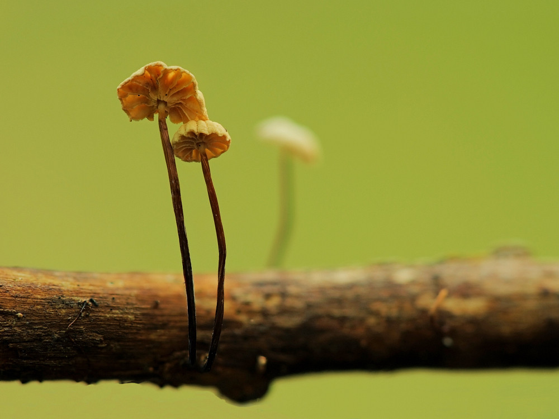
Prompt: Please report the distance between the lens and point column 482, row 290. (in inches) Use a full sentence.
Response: The distance between the camera and point column 482, row 290 comes out to 4.9 inches.

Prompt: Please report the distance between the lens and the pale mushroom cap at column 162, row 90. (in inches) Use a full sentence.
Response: The distance between the camera and the pale mushroom cap at column 162, row 90 comes out to 3.3 inches.

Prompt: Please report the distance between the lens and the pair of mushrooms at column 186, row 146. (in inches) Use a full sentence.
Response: The distance between the camera and the pair of mushrooms at column 186, row 146 comes out to 3.4 inches.

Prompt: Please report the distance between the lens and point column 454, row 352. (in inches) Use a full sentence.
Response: The distance between the camera and point column 454, row 352 comes out to 4.7 inches.

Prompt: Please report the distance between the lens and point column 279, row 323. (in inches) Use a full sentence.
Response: The distance between the camera and point column 279, row 323 comes out to 4.4 inches.

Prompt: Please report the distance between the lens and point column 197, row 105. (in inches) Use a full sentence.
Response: The distance between the camera and point column 197, row 105 comes out to 3.4 inches.

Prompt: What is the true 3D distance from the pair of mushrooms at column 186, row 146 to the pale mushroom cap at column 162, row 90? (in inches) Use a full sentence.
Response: The estimated distance from the pale mushroom cap at column 162, row 90 to the pair of mushrooms at column 186, row 146 is 0.3 inches.

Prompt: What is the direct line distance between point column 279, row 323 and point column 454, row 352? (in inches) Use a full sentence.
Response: The real-world distance between point column 279, row 323 and point column 454, row 352 is approximately 1.2 inches.

